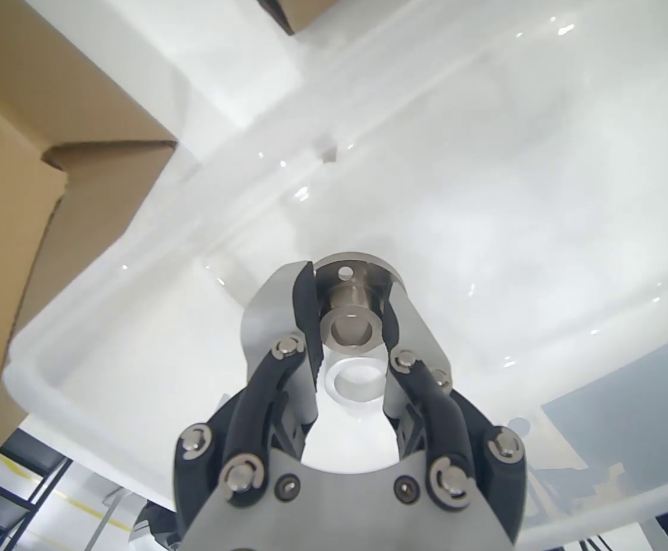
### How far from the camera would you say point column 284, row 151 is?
roughly 14.0 centimetres

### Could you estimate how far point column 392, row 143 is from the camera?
roughly 13.7 centimetres

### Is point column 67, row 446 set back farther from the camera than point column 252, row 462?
yes

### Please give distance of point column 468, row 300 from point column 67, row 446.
roughly 42.9 centimetres

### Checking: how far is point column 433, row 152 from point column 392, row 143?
roughly 2.0 centimetres

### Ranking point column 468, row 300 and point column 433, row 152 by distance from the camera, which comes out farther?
point column 468, row 300

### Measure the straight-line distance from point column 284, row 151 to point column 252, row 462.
roughly 12.9 centimetres

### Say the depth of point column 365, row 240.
roughly 15.9 centimetres

